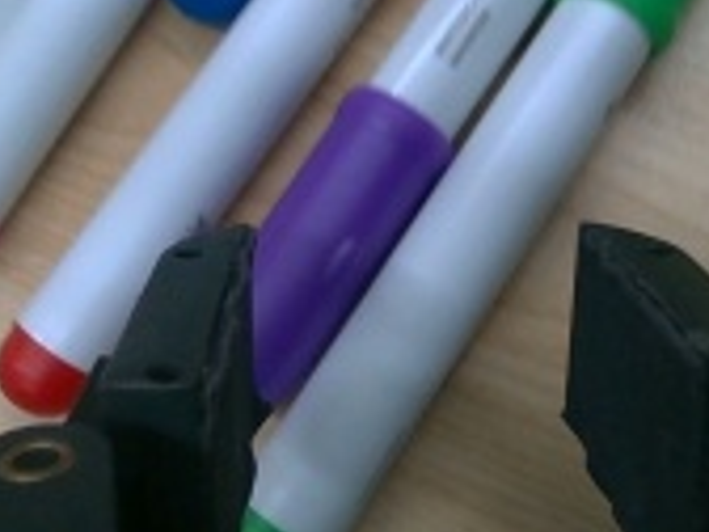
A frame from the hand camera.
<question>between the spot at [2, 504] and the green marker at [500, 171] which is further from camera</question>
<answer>The green marker at [500, 171] sits farther back.</answer>
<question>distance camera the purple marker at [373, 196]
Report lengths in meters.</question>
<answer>Somewhere near 0.123 m.</answer>
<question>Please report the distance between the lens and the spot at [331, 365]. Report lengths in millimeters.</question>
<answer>The spot at [331, 365] sits about 121 mm away.</answer>
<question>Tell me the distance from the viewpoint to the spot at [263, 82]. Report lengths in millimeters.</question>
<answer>That's 129 mm.</answer>
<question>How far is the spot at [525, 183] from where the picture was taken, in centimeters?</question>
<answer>I'd estimate 12.4 cm.</answer>
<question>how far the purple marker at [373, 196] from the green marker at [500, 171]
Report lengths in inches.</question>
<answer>Around 0.7 in.</answer>
